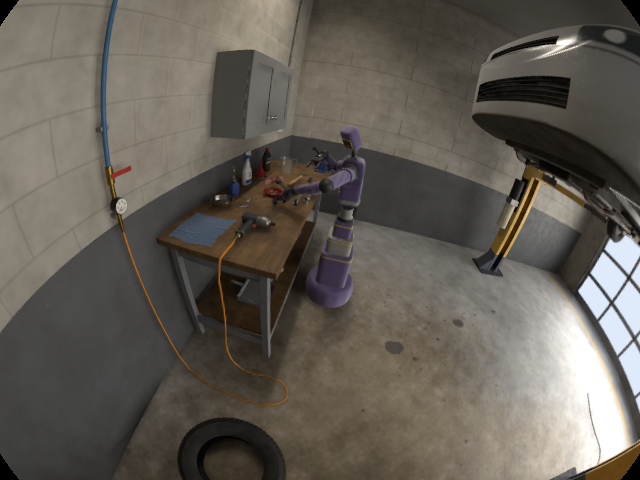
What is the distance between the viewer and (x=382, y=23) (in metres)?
1.979

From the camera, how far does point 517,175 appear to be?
2.597 meters

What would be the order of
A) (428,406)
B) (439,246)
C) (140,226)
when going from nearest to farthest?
(140,226), (428,406), (439,246)

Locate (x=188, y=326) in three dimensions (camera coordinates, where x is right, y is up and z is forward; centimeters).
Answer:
(-98.3, -64.7, 146.0)

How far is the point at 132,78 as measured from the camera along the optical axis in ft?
1.802

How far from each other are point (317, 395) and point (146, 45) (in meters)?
2.125

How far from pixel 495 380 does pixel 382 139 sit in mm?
3088

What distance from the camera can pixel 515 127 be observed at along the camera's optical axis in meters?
0.763

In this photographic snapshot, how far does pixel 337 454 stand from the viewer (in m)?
0.964

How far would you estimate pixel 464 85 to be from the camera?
86.13 inches

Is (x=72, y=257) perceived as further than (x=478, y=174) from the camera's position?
No

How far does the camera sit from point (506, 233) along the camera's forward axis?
2.539 m

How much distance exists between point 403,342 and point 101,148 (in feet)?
7.565

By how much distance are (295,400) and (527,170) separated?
3.668 m

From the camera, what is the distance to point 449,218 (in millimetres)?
3224

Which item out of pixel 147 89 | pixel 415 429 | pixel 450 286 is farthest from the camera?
pixel 450 286

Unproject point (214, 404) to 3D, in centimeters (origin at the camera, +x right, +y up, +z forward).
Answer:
(-67.1, -104.6, 110.9)

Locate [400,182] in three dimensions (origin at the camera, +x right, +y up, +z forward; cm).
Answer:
(114.8, 82.0, 310.6)

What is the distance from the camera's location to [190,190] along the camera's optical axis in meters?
1.234

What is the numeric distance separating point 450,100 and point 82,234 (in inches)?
144.98

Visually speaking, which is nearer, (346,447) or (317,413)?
(346,447)

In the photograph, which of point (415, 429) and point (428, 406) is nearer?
point (415, 429)

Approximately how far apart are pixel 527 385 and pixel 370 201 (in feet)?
10.293
